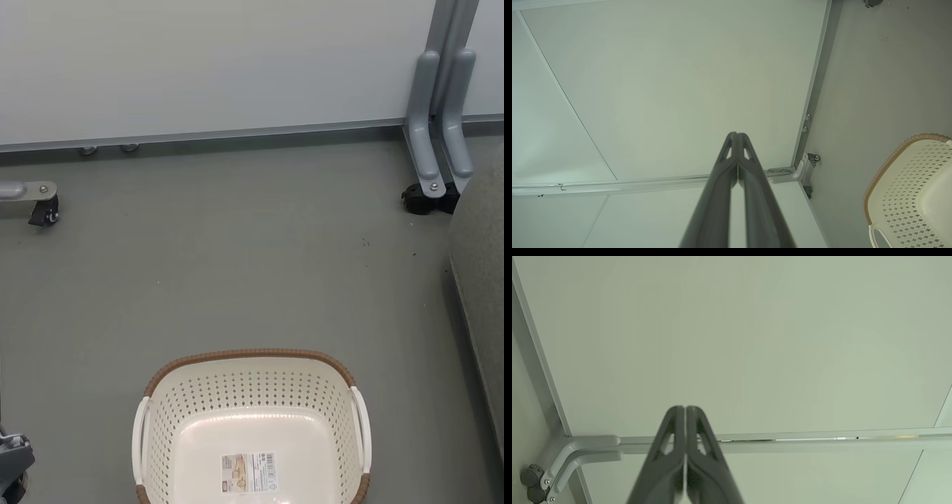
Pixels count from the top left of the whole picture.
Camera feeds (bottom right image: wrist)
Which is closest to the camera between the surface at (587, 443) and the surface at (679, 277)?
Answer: The surface at (679, 277) is closest.
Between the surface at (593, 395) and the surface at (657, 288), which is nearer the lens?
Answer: The surface at (657, 288) is closest.
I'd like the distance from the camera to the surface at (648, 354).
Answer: It's 80.5 cm away.
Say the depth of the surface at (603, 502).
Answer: The surface at (603, 502) sits about 106.3 cm away.
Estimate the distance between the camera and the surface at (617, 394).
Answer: Around 85.5 cm.
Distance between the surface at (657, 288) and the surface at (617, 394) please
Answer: Roughly 33.4 cm.
